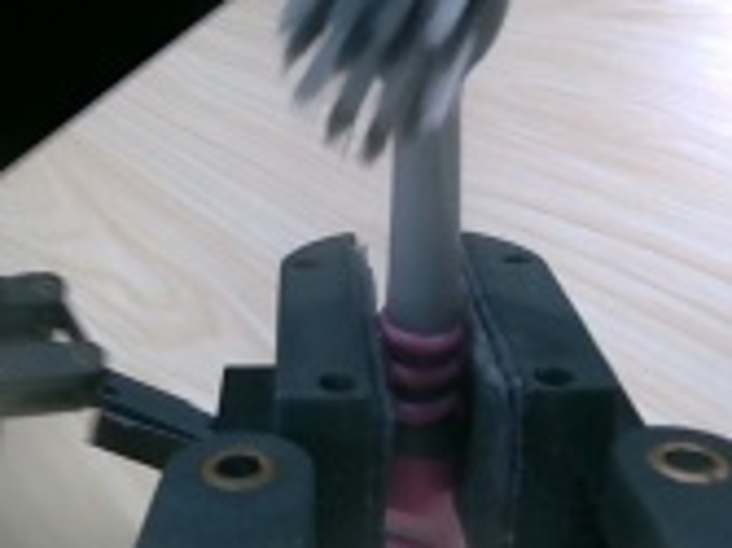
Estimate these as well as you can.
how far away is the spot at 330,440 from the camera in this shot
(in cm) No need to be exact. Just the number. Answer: 8
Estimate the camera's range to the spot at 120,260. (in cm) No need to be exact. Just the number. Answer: 45
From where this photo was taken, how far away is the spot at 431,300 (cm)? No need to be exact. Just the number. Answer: 9
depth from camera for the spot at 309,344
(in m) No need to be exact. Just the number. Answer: 0.09
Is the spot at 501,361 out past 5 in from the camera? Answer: No.
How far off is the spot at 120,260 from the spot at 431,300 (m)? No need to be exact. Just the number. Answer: 0.38
